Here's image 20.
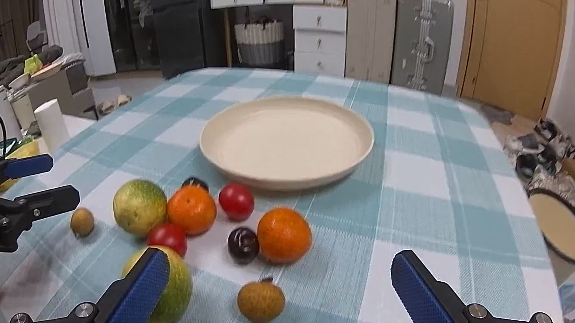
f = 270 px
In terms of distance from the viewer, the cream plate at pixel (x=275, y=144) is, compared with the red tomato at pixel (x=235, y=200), farther.
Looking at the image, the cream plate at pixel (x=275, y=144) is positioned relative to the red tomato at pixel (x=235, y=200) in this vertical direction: up.
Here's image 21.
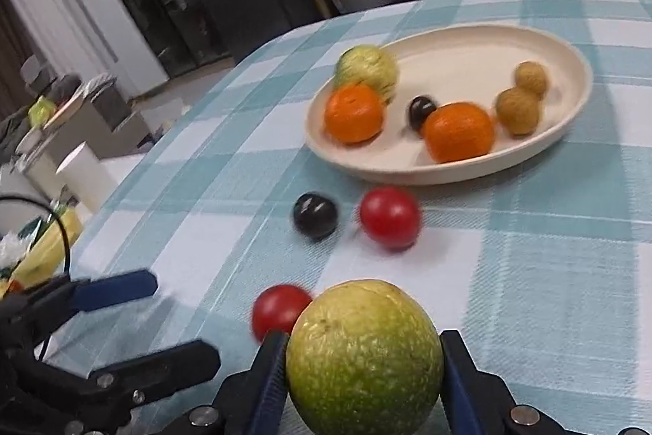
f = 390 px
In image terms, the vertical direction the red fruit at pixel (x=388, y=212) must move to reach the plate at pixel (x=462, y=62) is up.
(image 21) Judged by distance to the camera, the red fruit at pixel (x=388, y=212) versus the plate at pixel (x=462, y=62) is closer.
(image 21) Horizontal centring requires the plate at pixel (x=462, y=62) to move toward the left.
